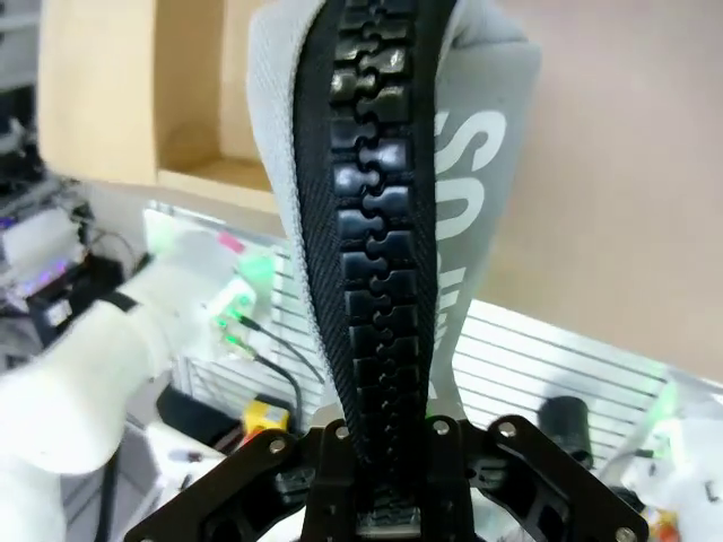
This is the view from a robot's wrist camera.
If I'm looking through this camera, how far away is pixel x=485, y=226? Roughly 9.9 cm.
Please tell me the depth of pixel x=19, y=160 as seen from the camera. Approximately 144.3 cm.
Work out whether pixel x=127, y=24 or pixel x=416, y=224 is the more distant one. Farther: pixel x=127, y=24
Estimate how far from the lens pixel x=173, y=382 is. 81.2 cm.
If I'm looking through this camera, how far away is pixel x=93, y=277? The depth is 178.9 cm.
